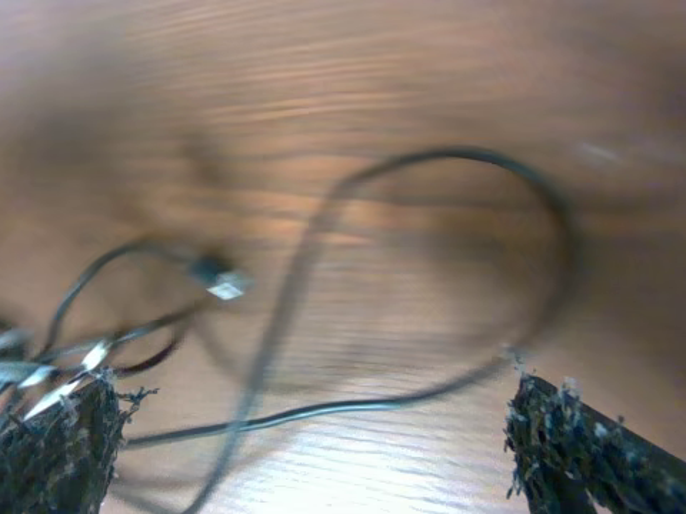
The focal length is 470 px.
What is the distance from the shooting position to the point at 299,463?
231 mm

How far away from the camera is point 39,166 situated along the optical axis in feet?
1.060

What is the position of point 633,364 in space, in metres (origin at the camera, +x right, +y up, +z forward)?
(0.122, -0.046, 0.206)

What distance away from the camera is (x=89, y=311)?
284mm

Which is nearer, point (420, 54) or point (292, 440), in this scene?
point (292, 440)

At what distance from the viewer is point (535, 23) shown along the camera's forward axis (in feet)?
0.820

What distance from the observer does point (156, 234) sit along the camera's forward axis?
0.283 m

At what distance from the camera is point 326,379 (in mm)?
236

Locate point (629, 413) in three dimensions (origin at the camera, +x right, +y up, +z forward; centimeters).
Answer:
(11.8, -6.5, 20.2)

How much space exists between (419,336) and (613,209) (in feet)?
0.346

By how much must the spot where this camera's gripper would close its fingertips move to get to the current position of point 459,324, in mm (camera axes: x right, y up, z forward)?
(63, 2, 132)

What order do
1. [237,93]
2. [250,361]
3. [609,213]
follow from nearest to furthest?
[609,213] < [250,361] < [237,93]

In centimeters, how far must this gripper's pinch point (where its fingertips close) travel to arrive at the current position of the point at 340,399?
14.3

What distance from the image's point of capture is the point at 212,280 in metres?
0.266

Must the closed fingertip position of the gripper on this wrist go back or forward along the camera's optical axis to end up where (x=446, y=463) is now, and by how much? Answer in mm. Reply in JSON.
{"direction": "forward", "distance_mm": 120}

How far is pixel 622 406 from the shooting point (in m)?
0.203

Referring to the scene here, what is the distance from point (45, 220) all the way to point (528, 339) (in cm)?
31.5

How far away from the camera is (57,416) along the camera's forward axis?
7.6 centimetres

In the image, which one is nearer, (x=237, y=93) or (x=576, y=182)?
(x=576, y=182)

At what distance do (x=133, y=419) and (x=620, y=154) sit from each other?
0.290 metres

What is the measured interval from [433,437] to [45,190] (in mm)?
305

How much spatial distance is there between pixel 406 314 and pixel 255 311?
8.3 centimetres

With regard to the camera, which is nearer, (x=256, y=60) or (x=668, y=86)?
(x=668, y=86)

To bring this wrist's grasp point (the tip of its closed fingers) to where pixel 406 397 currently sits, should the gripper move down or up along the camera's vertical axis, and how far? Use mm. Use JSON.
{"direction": "down", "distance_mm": 33}

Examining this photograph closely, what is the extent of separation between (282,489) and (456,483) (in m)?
0.084

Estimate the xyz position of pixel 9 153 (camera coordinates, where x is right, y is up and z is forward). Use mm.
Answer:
(-258, 80, 335)

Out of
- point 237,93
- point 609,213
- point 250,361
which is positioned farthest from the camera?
point 237,93
